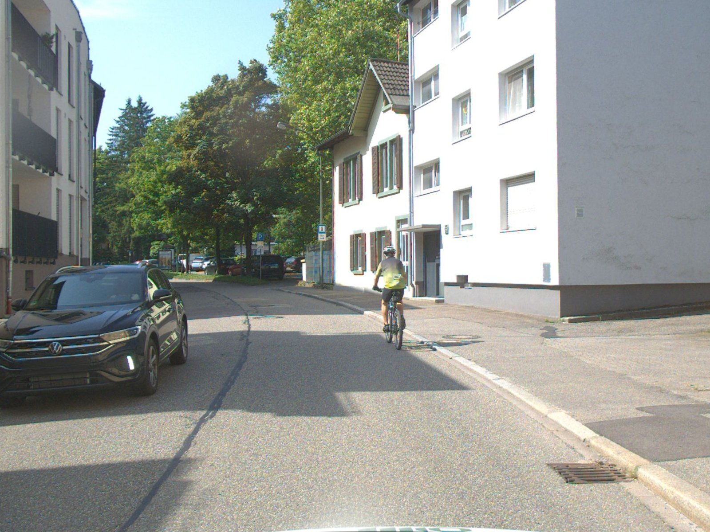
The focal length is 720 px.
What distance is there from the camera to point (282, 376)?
9.69 m

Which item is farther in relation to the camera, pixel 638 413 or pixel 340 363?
pixel 340 363

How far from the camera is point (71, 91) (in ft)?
94.5

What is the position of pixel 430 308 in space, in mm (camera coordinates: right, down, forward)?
(2193, 1175, 20700)

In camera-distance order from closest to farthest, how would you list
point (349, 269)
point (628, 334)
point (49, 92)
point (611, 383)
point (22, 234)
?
point (611, 383) < point (628, 334) < point (22, 234) < point (49, 92) < point (349, 269)

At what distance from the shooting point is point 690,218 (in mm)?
18132

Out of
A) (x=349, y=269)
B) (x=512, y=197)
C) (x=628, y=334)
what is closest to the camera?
(x=628, y=334)

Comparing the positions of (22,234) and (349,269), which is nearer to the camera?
(22,234)

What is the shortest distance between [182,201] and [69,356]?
40785 mm

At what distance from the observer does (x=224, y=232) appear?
51.8 m

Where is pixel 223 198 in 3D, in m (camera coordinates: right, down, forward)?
(-8.65, -4.26, 47.63)

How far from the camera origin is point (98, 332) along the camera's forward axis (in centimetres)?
853

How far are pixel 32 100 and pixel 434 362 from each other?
17.2 metres

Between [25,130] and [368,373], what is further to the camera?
[25,130]

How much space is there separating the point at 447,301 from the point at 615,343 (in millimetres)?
10351

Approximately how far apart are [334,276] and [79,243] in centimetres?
1151

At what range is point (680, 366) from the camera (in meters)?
10.1

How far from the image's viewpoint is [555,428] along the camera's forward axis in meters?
6.59

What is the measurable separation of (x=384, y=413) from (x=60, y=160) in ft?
75.9

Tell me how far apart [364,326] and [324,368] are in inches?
260

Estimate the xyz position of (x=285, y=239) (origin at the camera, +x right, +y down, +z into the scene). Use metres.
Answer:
(-6.48, -2.37, 66.98)

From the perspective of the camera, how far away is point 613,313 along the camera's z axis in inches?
675

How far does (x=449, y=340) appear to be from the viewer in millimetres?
13567
